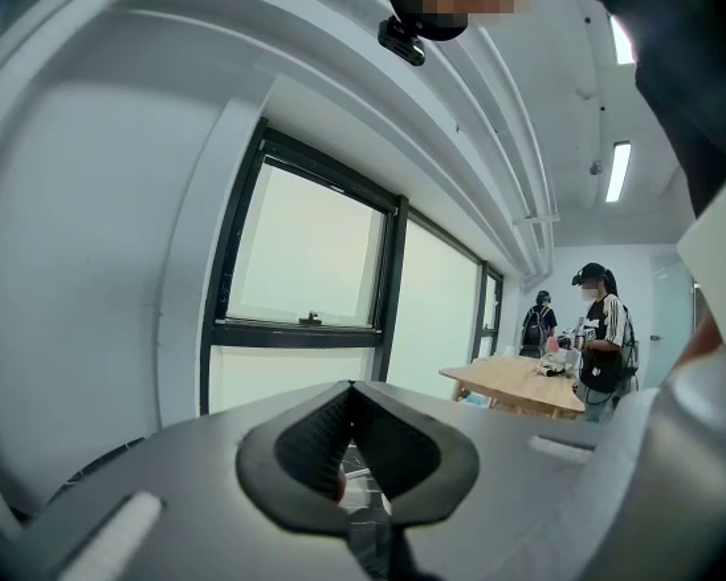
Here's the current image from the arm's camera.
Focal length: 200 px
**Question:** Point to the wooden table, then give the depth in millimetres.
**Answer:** (523, 381), 964 millimeters

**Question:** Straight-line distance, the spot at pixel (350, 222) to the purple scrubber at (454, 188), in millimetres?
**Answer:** I don't see the purple scrubber anywhere in the frame.

